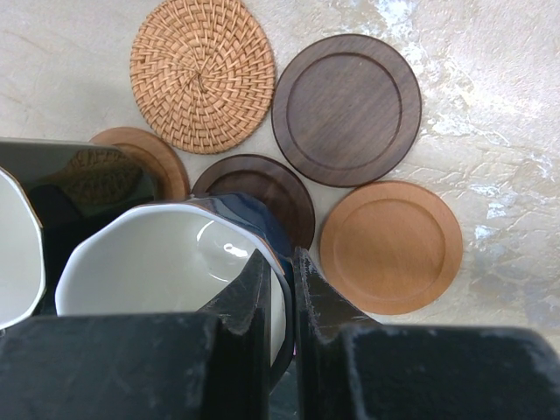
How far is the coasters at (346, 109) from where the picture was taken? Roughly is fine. 8 inches
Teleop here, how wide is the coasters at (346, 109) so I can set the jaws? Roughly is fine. 4 inches
